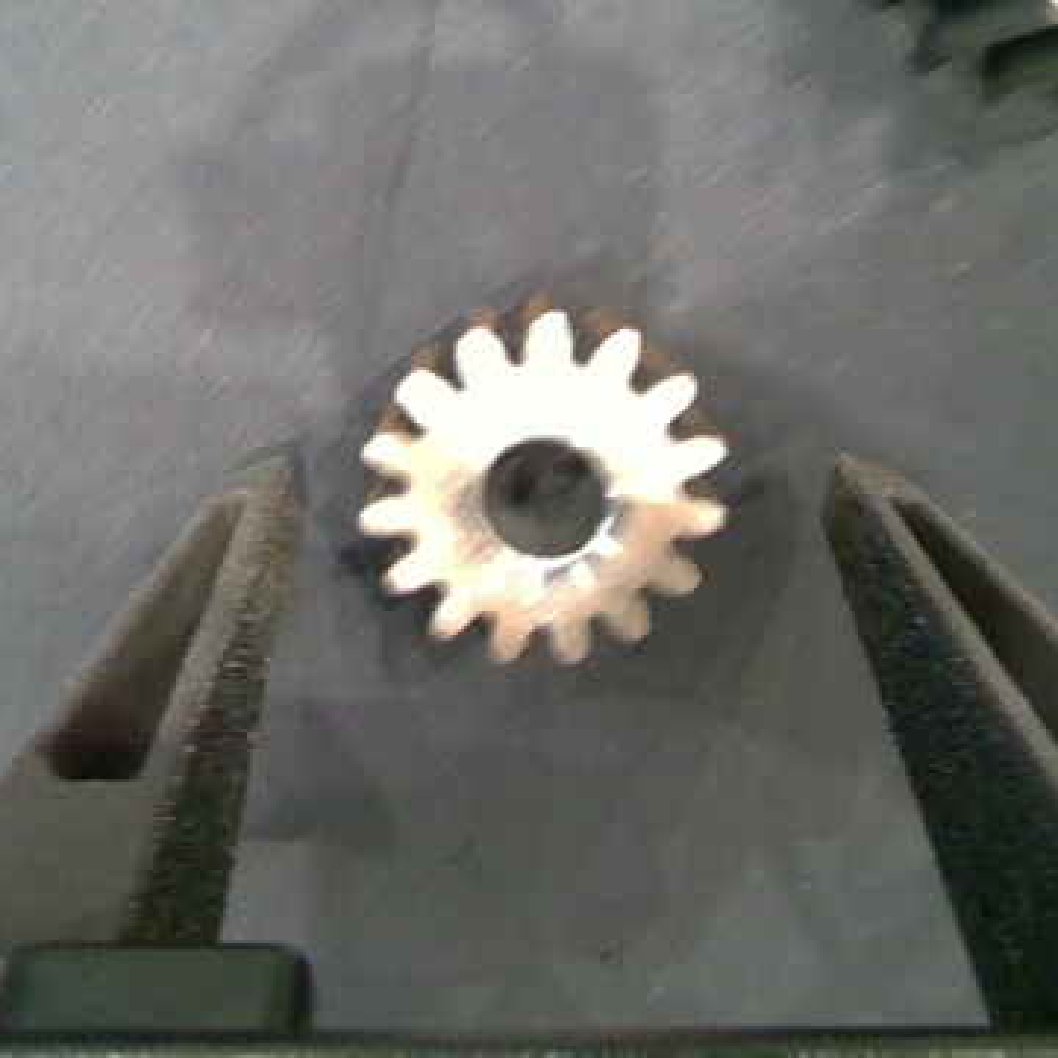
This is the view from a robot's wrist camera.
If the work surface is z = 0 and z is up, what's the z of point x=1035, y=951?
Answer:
It's 68 millimetres up.
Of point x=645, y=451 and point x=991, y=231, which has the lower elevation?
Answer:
It's point x=991, y=231.
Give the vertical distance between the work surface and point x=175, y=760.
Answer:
It's 63 millimetres up.
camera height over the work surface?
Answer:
It's 130 millimetres up.
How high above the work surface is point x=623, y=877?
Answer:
Its height is 0 millimetres.
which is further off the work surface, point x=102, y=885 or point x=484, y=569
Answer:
Point x=102, y=885 is higher.
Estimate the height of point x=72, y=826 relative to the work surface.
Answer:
It's 69 millimetres up.
